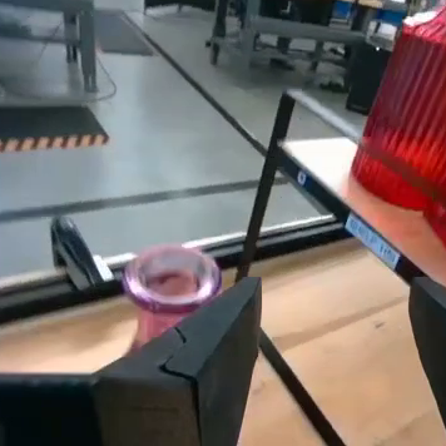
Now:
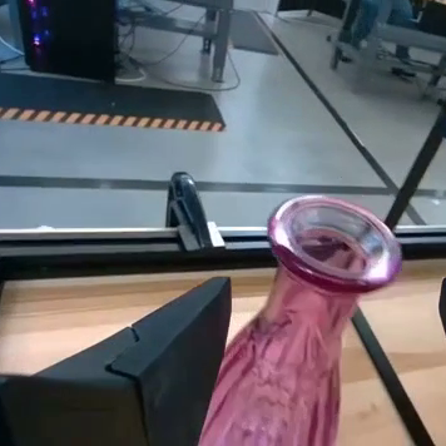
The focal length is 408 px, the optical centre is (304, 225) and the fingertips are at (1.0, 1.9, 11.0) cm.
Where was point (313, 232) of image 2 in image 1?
[159, 274]
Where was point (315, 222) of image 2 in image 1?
[159, 267]
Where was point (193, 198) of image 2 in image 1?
[76, 240]
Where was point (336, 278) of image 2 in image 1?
[176, 305]
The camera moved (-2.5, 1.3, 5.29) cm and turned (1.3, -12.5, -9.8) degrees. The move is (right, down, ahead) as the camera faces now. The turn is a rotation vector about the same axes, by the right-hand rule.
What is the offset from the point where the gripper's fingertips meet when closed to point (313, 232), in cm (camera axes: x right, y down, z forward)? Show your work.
In image 1: (159, 274)
Lens distortion: small
Corrected for the turn = (159, 274) rotated by (-1.3, 12.5, 9.8) degrees = (246, 264)
Disparity in x = 246 - 313 = -67 px
Pixels from centre = 246 - 304 = -58 px
Depth = (focal length × move right - pixels from centre × move ahead) / disparity = (408 × (-2.5) - (-58) × 5.29) / (-67) = (-1020 - (-306.82)) / (-67) = -713.18 / (-67) = 10.6 cm
Right of the camera = (x - centre x) × depth / focal length = (313 - 304) × 10.6 / 408 = 0.2 cm
Down from the camera = (y - centre y) × depth / focal length = (232 - 225) × 10.6 / 408 = 0.2 cm
From the fingertips = (right, down, depth) - fingertips = (0.2, 0.2, 10.6) - (1.0, 1.9, 11.0) = (-0.8, -1.7, -0.4) cm
If I closed now, would that point be between the fingertips? maybe
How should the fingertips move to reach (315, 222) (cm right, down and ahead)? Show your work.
In image 1: (159, 267)
Lens distortion: small
Corrected for the turn = (159, 267) rotated by (-1.3, 12.5, 9.8) degrees = (247, 257)
Disparity in x = 247 - 315 = -68 px
Pixels from centre = 247 - 304 = -57 px
Depth = (focal length × move right - pixels from centre × move ahead) / disparity = (408 × (-2.5) - (-57) × 5.29) / (-68) = (-1020 - (-301.53)) / (-68) = -718.47 / (-68) = 10.6 cm
Right of the camera = (x - centre x) × depth / focal length = (315 - 304) × 10.6 / 408 = 0.3 cm
Down from the camera = (y - centre y) × depth / focal length = (222 - 225) × 10.6 / 408 = -0.1 cm
From the fingertips = (right, down, depth) - fingertips = (0.3, -0.1, 10.6) - (1.0, 1.9, 11.0) = (-0.7, -2.0, -0.4) cm
If I closed now, would that point be between the fingertips? no
